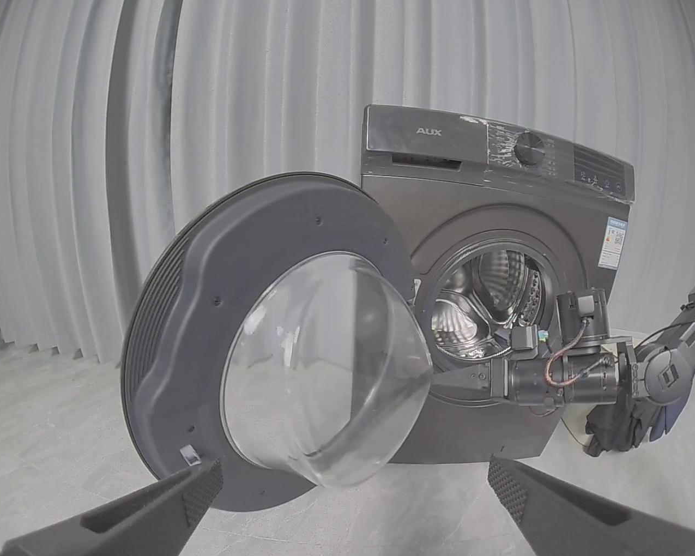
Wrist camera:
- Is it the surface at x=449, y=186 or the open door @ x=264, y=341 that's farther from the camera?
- The surface at x=449, y=186 is deeper.
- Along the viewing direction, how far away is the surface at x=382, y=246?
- The surface at x=382, y=246 sits about 0.381 meters away.
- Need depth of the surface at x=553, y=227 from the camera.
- About 0.492 meters.
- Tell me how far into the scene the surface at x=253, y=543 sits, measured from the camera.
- Close to 0.434 meters.
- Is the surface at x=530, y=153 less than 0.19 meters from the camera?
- no
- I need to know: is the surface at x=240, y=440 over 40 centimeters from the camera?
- no
